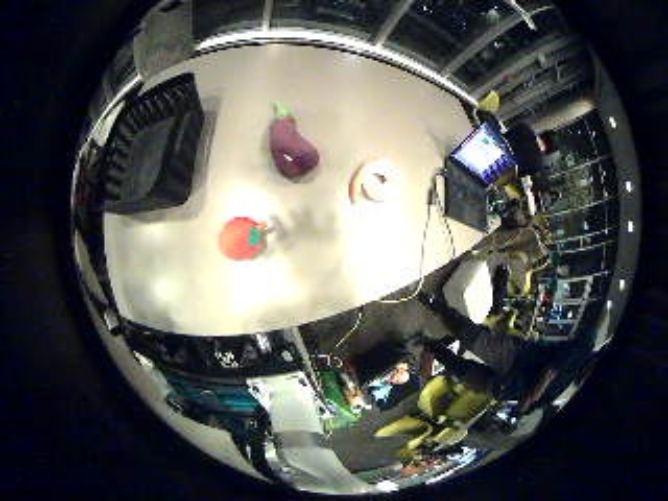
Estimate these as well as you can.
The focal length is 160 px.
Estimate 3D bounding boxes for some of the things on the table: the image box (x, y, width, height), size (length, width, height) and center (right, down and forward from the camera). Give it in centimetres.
1. red tomato: [219, 217, 46, 44]; [8.5, 7.8, 6.2]; [-17.5, -1.6, 28.8] cm
2. purple eggplant: [269, 104, 50, 76]; [22.3, 8.2, 8.0]; [-12.1, -24.3, 27.7] cm
3. tape roll: [351, 159, 48, 43]; [12.4, 11.4, 3.9]; [10.4, -17.6, 36.2] cm

